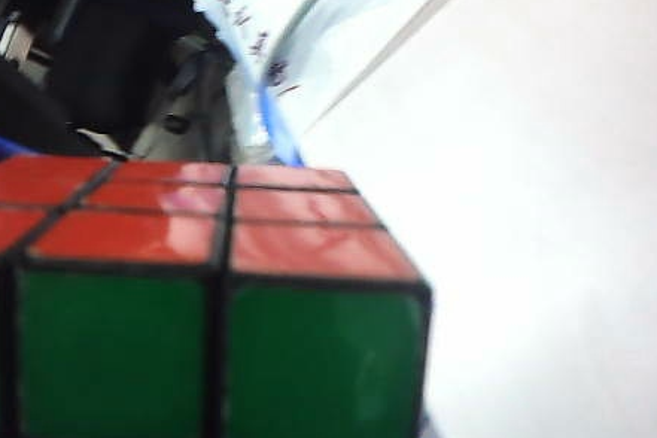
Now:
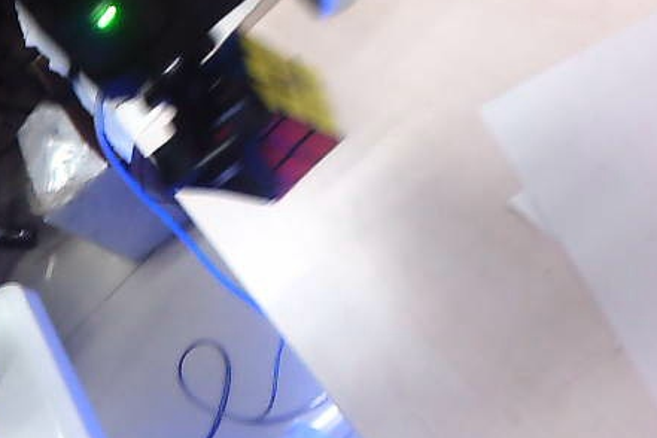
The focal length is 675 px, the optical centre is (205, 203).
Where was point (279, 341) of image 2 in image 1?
hidden
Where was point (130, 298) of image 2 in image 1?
hidden
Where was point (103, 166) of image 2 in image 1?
hidden
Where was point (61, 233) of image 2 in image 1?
hidden
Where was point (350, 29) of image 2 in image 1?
[610, 1]
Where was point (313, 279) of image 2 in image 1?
[505, 398]
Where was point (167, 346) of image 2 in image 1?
hidden
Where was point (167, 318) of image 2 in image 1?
hidden
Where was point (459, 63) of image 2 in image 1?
out of view
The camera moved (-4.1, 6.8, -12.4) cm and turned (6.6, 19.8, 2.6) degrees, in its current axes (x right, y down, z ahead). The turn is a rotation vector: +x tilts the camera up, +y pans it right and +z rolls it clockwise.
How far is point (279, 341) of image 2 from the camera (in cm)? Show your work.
Same point in image 1: hidden, so can't triangulate
Depth by eye ≈ 126.8 cm
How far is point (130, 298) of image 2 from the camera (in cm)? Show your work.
Same point in image 1: hidden, so can't triangulate
Depth by eye ≈ 152.6 cm
